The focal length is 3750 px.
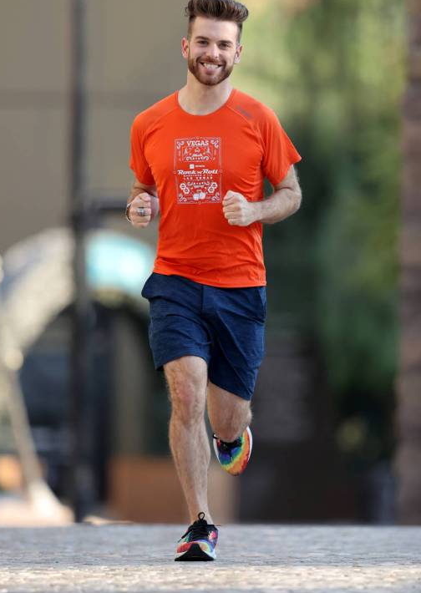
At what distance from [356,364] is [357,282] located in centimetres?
264

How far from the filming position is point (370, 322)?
52.3 metres

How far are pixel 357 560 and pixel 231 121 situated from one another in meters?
1.69

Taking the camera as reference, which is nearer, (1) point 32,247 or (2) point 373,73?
(1) point 32,247

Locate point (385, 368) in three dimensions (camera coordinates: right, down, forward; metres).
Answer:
(2.46, 1.01, 52.65)

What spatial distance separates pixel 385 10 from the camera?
170 feet

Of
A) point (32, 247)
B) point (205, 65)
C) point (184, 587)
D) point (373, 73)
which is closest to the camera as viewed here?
point (184, 587)

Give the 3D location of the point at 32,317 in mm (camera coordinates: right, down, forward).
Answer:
(-2002, 240, 42285)

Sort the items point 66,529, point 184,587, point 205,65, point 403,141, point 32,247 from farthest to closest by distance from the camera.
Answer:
point 32,247, point 403,141, point 66,529, point 205,65, point 184,587

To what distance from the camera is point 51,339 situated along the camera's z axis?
4422cm

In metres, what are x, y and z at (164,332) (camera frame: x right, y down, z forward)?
(-0.17, 0.14, 14.05)

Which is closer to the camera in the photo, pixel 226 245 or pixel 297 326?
pixel 226 245

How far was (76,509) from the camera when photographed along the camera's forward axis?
27739 millimetres

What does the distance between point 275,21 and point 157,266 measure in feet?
127

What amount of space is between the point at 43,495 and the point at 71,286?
7.40m

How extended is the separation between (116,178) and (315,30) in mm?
9380

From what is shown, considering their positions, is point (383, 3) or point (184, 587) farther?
point (383, 3)

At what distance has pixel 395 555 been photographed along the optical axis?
14.1 meters

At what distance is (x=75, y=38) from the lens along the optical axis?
95.0ft

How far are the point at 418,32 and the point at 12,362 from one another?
15825mm

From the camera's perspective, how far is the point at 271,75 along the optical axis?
52274mm

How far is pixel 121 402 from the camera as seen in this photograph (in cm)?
4629

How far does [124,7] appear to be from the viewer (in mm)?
45870
